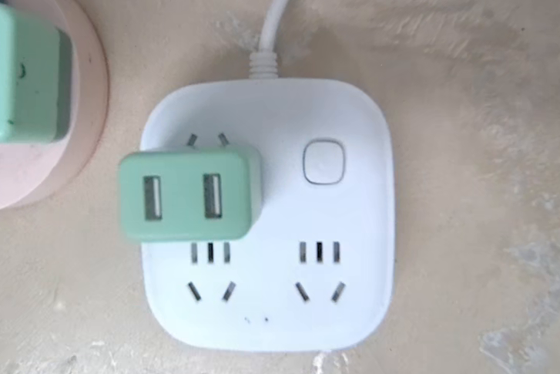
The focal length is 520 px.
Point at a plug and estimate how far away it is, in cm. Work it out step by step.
Location: (188, 195)
Edges: (119, 195), (260, 193)
Size in the image = sqrt((260 - 119)^2 + (195 - 193)^2) = 141 px
Physical size ≈ 4.2 cm
Depth = focal length * physical size / size in the image = 520 * 4.2 / 141 = 15.5 cm
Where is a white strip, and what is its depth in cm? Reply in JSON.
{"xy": [323, 291], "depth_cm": 19.8}
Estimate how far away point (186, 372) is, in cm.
23.7
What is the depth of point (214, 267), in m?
0.202
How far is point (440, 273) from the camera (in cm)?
22.3
